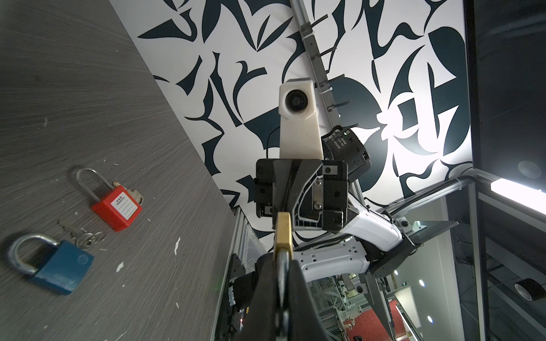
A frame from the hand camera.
1. Which lies at a shorter distance from the camera: pixel (169, 204) or pixel (124, 166)?
pixel (124, 166)
2. Please estimate how far pixel (124, 166) lies from pixel (504, 197). (in m)
~1.057m
3. Could you check which is nearer to the camera, pixel (210, 110) or pixel (198, 274)?
pixel (198, 274)
4. Tell me the distance from the camera to pixel (504, 197). (in m)
~0.632m
5. Which is farther from the spot the photo was taken from, pixel (259, 28) or pixel (380, 128)?
pixel (380, 128)
6. Next, the distance between pixel (380, 128) and pixel (210, 110). (in m)
~0.593m
